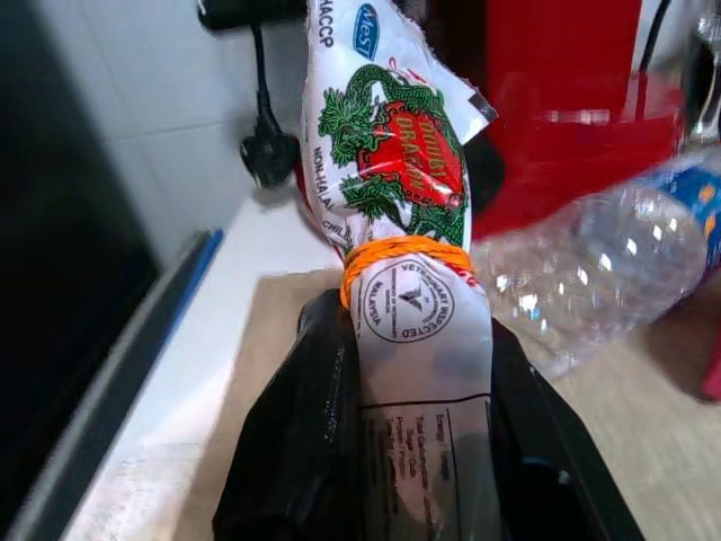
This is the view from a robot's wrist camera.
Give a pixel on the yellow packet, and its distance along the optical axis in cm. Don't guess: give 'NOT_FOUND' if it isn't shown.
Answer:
NOT_FOUND
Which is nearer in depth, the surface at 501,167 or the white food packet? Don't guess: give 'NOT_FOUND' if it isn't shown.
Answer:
white food packet
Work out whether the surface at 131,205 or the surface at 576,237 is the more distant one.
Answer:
surface at 131,205
